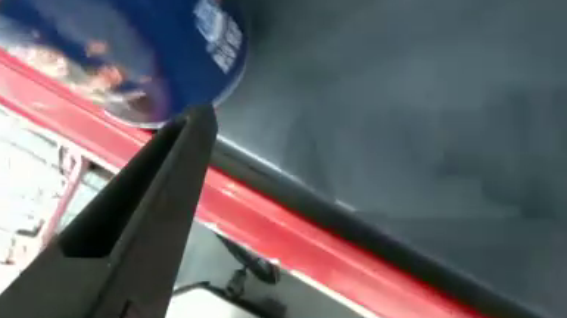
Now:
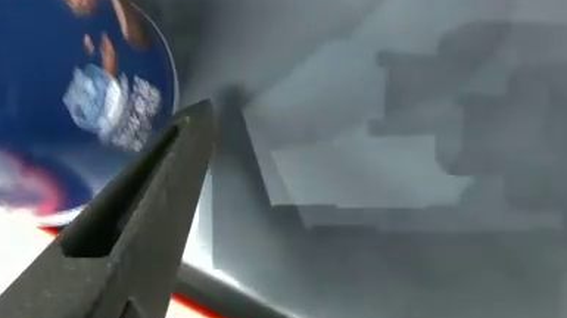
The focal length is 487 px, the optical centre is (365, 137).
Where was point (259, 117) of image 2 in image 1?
[310, 56]
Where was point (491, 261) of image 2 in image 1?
[487, 165]
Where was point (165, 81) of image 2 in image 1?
[244, 28]
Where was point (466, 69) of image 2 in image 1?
[468, 24]
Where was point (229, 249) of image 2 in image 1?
[286, 150]
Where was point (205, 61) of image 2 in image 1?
[270, 16]
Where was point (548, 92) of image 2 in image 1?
[534, 41]
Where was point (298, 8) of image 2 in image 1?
out of view
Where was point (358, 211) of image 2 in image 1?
[383, 125]
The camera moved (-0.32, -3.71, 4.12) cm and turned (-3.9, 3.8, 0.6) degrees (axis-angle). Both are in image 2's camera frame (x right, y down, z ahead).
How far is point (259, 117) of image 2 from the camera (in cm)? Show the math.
In image 1: (310, 56)
Lens distortion: small
Without the rotation = (310, 56) rotated by (3.9, -3.8, -0.6) degrees = (275, 21)
Shift in y = 21 - 117 = -96 px
Pixels from centre = 21 - 137 = -116 px
Depth = (focal length · move down - pixels from centre · move ahead) / shift = (487 · (-3.71) - (-116) · 4.12) / (-96) = (-1806.77 - (-477.92)) / (-96) = -1328.85 / (-96) = 13.8 cm
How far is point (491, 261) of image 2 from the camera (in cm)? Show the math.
In image 1: (487, 165)
Lens distortion: small
Without the rotation = (487, 165) rotated by (3.9, -3.8, -0.6) degrees = (453, 131)
Shift in y = 131 - 261 = -130 px
Pixels from centre = 131 - 137 = -6 px
Depth = (focal length · move down - pixels from centre · move ahead) / shift = (487 · (-3.71) - (-6) · 4.12) / (-130) = (-1806.77 - (-24.72)) / (-130) = -1782.05 / (-130) = 13.7 cm
